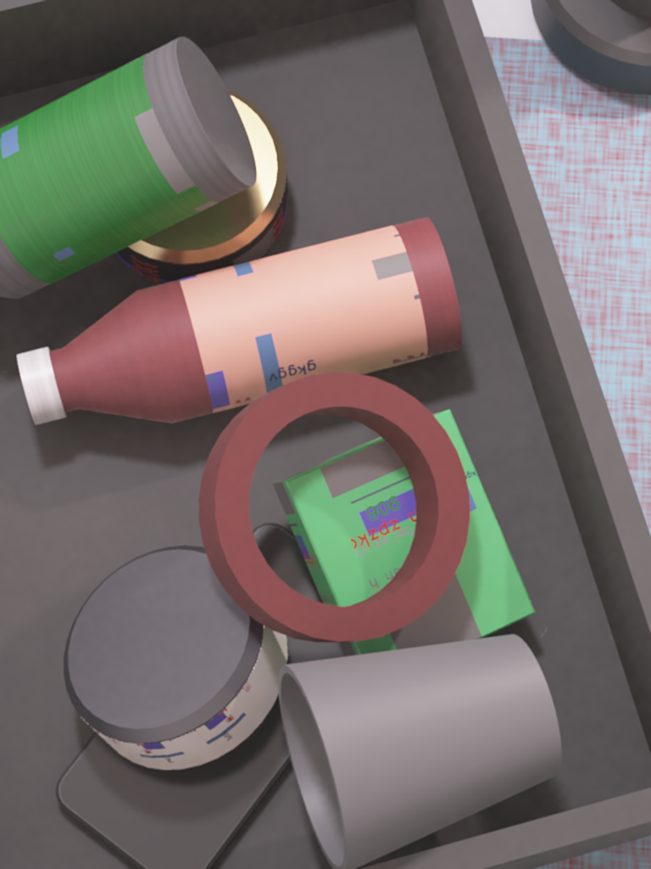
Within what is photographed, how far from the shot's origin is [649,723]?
802 millimetres

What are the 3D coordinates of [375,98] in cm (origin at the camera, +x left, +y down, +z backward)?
(-2.2, -15.1, -90.4)

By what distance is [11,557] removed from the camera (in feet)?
2.755

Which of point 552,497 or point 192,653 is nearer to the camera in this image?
point 192,653

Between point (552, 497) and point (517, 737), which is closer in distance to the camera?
point (517, 737)

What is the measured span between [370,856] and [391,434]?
6.46 inches

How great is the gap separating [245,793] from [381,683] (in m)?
0.110

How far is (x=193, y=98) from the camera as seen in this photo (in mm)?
777

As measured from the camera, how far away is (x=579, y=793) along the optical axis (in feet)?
2.660

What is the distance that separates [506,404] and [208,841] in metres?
0.223

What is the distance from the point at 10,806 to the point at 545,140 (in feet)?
1.220

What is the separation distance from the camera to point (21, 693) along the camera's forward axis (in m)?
0.823

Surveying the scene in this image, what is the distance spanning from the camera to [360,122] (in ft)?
2.955

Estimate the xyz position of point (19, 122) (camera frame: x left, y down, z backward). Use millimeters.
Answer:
(123, -125, -807)

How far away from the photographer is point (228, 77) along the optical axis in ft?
2.977

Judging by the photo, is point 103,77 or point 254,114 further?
point 254,114

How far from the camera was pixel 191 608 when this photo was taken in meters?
0.783
